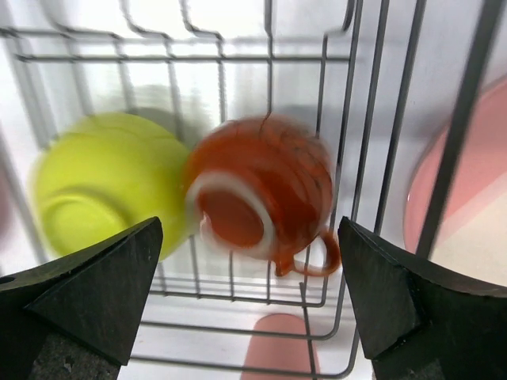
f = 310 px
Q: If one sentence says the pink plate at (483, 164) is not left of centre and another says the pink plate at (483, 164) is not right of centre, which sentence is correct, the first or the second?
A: the first
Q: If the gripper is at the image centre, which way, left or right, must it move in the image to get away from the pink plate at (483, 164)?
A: left
